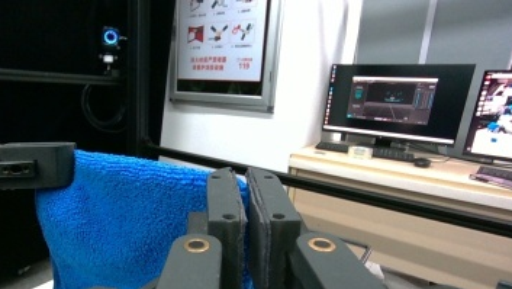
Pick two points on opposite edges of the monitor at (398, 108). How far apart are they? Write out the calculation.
Physical span ≈ 36.8 cm
Endpoints: (398, 64), (398, 141)
Span in the image = 141 - 64 = 77 px
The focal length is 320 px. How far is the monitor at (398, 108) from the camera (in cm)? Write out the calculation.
Distance = focal length · physical span / span in the image = 320 · 36.8 / 77 = 152.9 cm
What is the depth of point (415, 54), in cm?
163.0
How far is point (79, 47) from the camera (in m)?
1.391
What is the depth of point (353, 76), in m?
1.627
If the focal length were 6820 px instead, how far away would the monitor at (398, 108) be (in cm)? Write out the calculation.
Distance = focal length · physical span / span in the image = 6820 · 36.8 / 77 = 3259.4 cm
